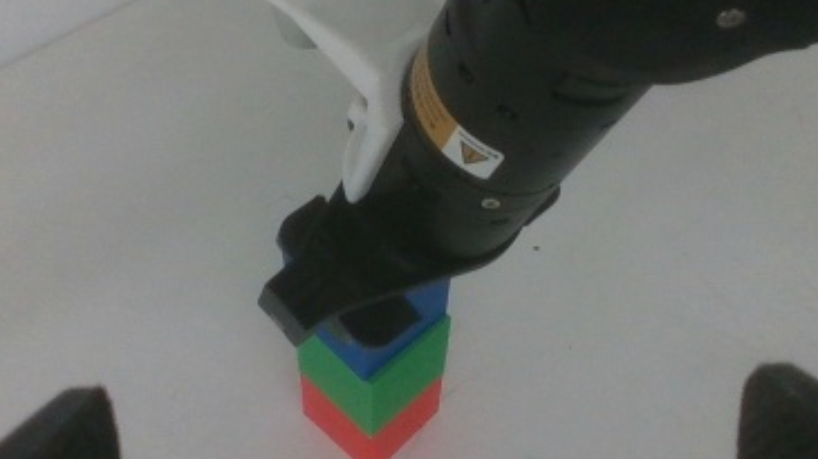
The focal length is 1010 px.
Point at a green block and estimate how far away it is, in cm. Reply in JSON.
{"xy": [370, 399], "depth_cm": 43.9}
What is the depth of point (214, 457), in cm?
52.7
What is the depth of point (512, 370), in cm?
55.8
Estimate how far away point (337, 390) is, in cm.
45.9
